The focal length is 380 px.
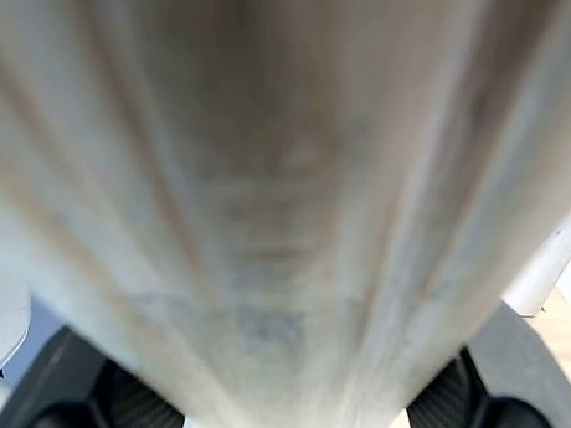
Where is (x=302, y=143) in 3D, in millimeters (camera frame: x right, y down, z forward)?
(2, -8, 40)

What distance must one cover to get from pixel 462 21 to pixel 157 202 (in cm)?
3.8

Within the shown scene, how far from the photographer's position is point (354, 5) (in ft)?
0.112

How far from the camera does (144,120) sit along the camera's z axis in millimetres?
40

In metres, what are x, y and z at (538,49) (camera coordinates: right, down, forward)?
(0.025, -0.016, 0.036)

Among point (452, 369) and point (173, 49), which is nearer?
point (173, 49)

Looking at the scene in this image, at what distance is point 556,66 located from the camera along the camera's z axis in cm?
3.7

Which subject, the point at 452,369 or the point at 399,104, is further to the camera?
the point at 452,369

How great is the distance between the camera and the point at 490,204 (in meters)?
0.046

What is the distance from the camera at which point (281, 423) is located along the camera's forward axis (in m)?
0.073

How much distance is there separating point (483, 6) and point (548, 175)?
0.022 meters

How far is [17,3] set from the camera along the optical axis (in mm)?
35

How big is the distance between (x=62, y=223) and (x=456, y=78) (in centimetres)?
4.9

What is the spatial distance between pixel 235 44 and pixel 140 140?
1.5 cm

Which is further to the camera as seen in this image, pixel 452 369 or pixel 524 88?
pixel 452 369

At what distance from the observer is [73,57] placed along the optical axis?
0.122ft

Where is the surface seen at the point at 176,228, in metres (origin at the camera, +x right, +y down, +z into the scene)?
(-0.014, 0.002, 0.047)

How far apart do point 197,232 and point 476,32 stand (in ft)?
0.122

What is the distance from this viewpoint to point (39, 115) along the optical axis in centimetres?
4.0

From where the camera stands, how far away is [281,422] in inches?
2.86

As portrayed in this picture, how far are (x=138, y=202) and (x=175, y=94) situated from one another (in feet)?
0.048
